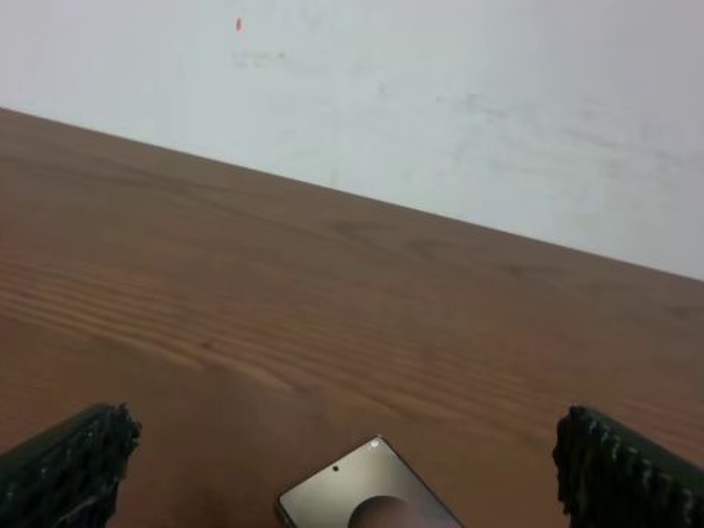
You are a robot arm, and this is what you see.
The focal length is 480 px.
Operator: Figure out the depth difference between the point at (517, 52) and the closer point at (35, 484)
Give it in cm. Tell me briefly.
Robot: About 45.1 cm.
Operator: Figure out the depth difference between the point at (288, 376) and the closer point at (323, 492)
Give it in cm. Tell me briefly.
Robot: About 7.8 cm.
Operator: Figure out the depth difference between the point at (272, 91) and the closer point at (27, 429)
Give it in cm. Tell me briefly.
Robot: About 31.3 cm.
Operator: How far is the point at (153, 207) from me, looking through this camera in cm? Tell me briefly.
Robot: Roughly 47.7 cm.
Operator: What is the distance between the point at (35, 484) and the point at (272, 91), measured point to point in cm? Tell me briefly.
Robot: ~54.9 cm
